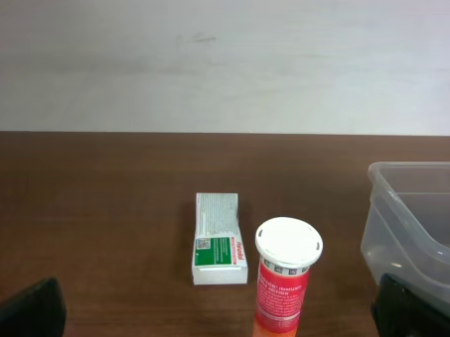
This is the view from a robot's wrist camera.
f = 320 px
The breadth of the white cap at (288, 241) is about 3 centimeters.
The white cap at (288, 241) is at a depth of 16 centimeters.
